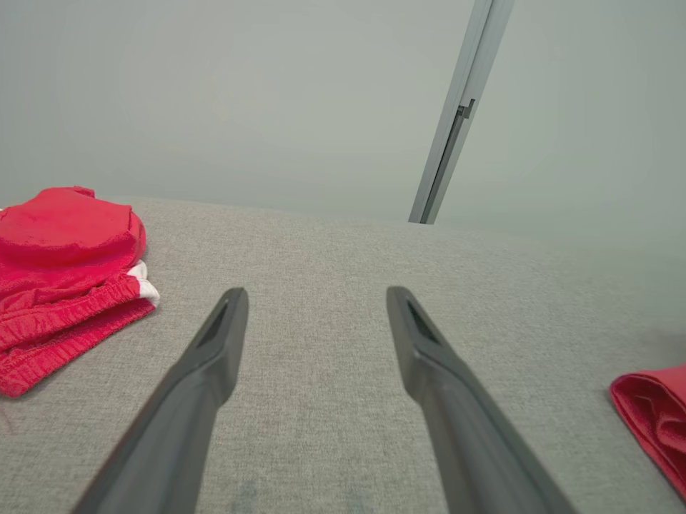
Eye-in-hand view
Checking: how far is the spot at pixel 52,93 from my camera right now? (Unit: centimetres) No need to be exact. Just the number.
53
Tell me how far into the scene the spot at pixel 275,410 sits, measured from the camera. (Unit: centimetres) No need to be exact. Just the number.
19
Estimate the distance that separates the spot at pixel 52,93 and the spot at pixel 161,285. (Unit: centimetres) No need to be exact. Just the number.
54
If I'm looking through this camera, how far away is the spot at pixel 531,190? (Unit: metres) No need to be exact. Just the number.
0.77
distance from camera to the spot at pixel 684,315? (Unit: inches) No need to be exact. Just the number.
14
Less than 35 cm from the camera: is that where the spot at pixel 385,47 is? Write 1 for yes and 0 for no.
0
